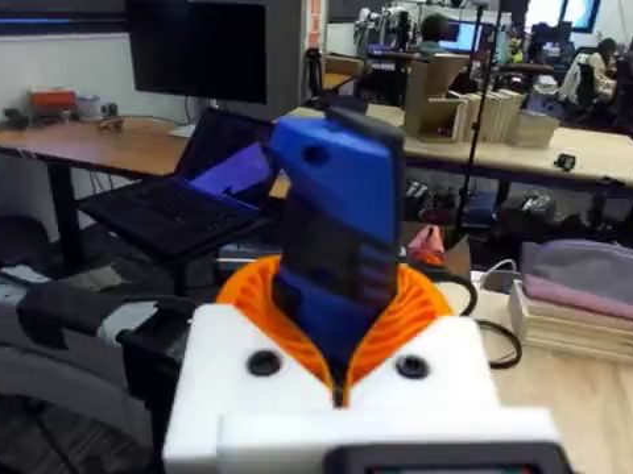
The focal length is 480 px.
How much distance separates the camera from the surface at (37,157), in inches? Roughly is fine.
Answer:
Around 63in.
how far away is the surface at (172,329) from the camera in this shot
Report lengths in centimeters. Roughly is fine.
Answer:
Around 40cm.
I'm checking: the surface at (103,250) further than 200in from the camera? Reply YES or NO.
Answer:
NO.
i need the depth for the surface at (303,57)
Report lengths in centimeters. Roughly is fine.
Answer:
Around 277cm.
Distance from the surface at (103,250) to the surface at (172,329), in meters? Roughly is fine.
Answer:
Around 2.19m.
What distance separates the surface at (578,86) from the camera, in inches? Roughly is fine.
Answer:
Around 176in.
